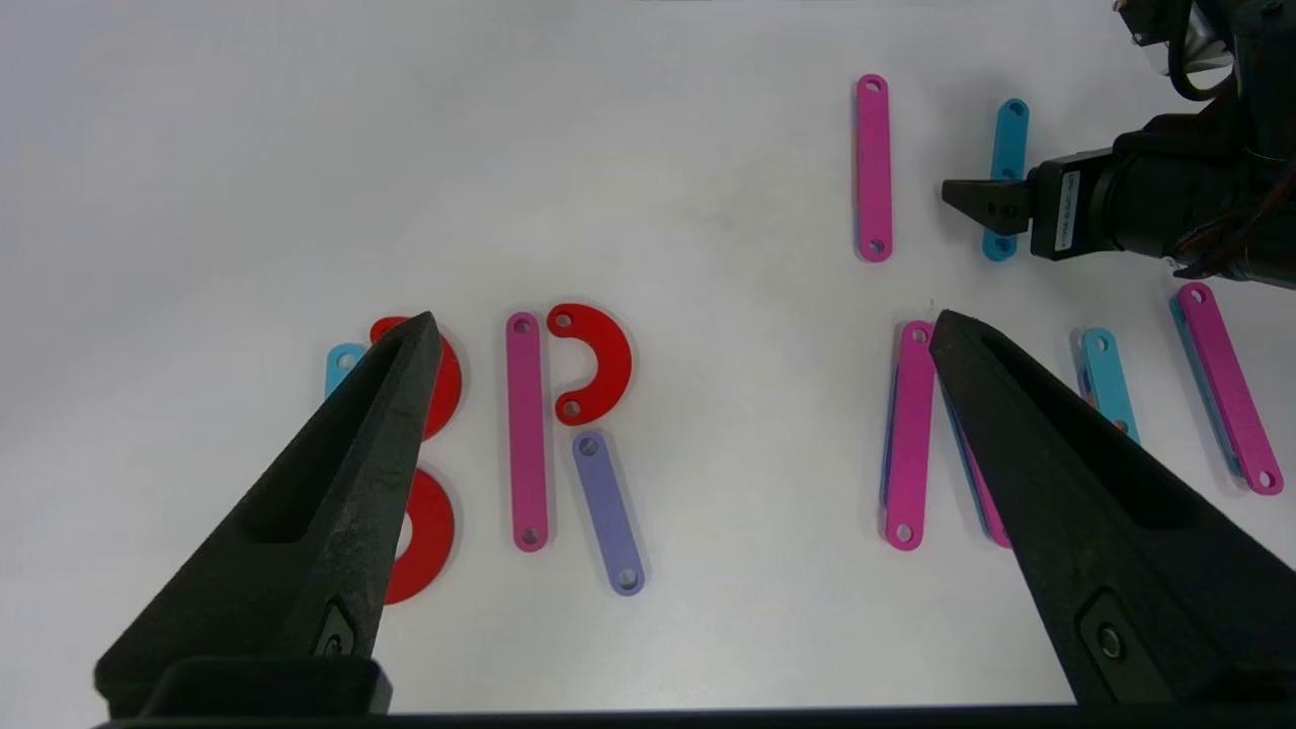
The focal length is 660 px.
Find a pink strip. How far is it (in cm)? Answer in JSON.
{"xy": [529, 472], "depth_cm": 34.5}
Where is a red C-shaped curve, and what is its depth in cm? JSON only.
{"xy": [578, 322], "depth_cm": 37.2}
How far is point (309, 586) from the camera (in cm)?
7.1
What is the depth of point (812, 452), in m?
0.365
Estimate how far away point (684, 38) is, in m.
0.437
